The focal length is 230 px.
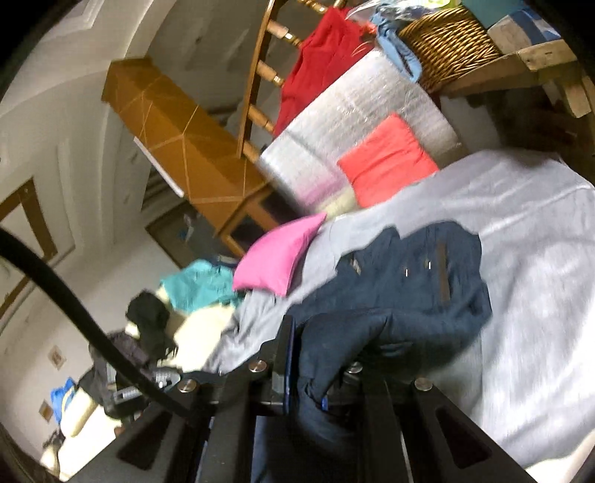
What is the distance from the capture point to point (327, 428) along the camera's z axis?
6.9cm

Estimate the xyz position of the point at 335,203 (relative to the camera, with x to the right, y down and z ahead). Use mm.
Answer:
(193, -330, 1272)

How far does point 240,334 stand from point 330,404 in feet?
2.897

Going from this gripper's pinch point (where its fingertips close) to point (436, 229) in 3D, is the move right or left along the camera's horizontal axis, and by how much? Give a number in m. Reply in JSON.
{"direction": "right", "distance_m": 0.240}

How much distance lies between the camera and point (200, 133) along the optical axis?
1.181 meters

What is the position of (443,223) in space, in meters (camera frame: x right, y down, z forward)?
(0.256, -0.068, 0.353)

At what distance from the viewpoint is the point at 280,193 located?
136.8 cm

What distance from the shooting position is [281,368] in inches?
3.25

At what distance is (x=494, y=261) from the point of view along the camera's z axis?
0.249m

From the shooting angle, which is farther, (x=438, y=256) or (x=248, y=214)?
(x=248, y=214)

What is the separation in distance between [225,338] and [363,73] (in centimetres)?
134.2

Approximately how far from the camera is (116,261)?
3282 mm

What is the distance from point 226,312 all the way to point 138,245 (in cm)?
403.0

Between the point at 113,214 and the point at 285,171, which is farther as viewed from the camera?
the point at 113,214

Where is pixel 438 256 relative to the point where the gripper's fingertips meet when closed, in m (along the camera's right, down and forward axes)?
(0.206, -0.044, 0.174)

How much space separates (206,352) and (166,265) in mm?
3984

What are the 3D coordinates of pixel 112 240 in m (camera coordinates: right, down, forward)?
(-3.585, -0.384, 3.225)

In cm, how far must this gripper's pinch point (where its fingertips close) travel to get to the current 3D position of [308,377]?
4.7

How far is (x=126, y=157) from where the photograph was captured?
2.196 metres

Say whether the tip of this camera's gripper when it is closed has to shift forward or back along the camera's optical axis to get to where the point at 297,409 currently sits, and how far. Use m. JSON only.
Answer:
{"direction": "back", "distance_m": 0.054}

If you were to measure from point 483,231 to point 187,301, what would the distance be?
3.960ft

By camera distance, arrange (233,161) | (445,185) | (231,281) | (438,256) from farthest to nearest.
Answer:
(233,161) > (231,281) > (445,185) > (438,256)

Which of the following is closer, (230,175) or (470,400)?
(470,400)

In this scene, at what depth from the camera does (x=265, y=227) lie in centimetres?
131.8

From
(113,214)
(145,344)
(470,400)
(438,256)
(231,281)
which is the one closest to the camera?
(470,400)

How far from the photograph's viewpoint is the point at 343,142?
103.9 centimetres

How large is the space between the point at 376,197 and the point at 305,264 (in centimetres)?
41.5
